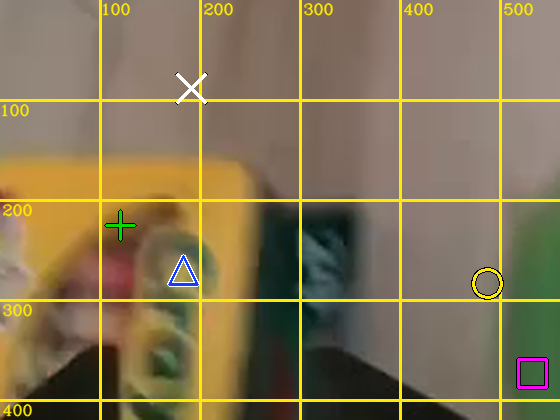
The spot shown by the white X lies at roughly 6in from the camera.
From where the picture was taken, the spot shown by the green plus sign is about 5in away.
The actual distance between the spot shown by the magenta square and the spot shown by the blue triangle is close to 2in.
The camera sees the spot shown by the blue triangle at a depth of 5in.
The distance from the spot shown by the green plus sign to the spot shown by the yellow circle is 2in.
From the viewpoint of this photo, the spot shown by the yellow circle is 5in away.
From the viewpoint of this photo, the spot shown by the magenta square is 5in away.
